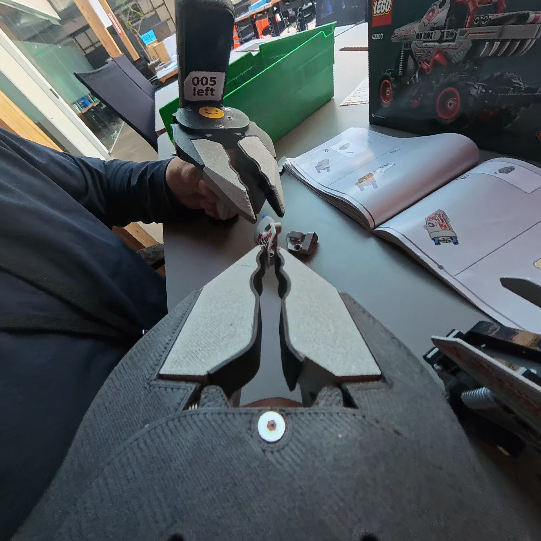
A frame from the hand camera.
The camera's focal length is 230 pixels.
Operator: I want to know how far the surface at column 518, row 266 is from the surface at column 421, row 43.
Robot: 23.8 cm
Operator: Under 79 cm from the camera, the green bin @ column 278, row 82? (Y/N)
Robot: Y
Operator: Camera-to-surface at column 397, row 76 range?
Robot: 26.8 cm
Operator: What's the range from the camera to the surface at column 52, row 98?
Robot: 354.0 cm
